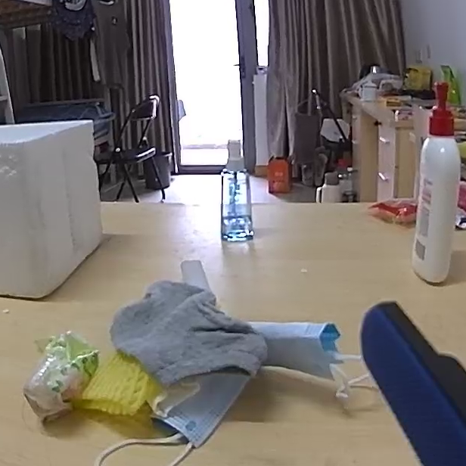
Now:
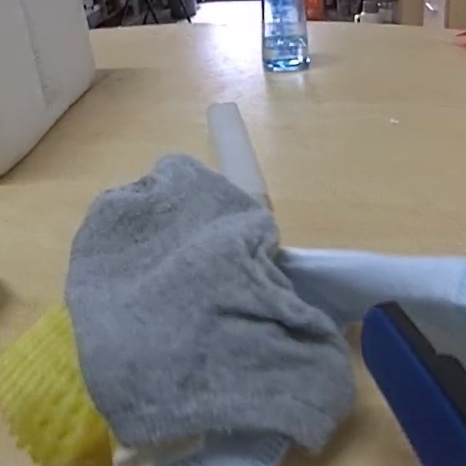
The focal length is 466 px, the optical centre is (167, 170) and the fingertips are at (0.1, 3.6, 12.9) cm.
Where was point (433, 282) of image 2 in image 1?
[294, 330]
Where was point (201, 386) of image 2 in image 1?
[191, 356]
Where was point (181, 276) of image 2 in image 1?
[173, 320]
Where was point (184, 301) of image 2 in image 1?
[176, 328]
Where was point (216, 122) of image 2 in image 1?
[187, 272]
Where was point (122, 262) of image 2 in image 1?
[141, 332]
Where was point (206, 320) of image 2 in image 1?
[188, 333]
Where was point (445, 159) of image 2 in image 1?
[336, 292]
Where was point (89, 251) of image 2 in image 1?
[121, 332]
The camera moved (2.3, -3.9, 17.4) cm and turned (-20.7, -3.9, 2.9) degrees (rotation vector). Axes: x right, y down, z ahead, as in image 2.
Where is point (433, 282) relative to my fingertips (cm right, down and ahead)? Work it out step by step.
Match in image 1: (294, 330)
Lens distortion: too large to triangulate
Depth by eye: about 12.1 cm
Right of the camera: about 8.1 cm
Down from the camera: about 3.4 cm
Offset = (right, down, depth) - fingertips = (8.1, 3.4, 12.1) - (0.1, 3.6, 12.9) = (8.0, -0.2, -0.8) cm
Between the fingers? no
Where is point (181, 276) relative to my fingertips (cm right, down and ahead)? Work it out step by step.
Match in image 1: (173, 320)
Lens distortion: too large to triangulate
Depth by eye: about 13.4 cm
Right of the camera = (x - centre x) * depth / focal length = (181 - 167) * 13.4 / 466 = 0.4 cm
Down from the camera = (y - centre y) * depth / focal length = (276 - 170) * 13.4 / 466 = 3.0 cm
Offset = (right, down, depth) - fingertips = (0.4, 3.0, 13.4) - (0.1, 3.6, 12.9) = (0.3, -0.6, 0.5) cm
Between the fingers? maybe
